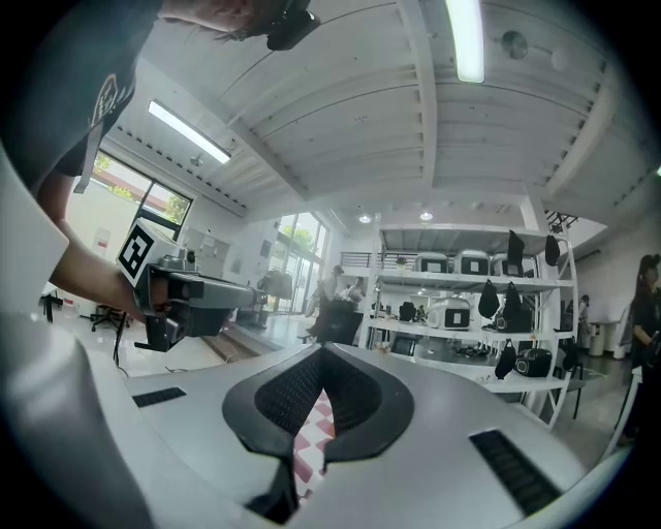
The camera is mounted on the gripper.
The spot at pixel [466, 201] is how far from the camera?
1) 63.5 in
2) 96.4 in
1)
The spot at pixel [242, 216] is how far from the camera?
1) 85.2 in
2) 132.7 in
2)
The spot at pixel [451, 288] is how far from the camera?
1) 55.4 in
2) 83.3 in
1)
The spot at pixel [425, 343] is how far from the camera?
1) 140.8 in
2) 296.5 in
1)
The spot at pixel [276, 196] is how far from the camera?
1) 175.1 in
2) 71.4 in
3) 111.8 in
3)
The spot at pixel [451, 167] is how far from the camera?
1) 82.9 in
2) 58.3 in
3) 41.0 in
2)
